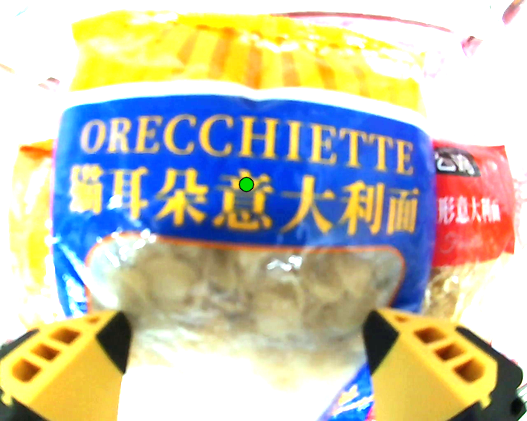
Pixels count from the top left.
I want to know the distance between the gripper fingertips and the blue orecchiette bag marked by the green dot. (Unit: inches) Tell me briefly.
Distance is 2.1 in.

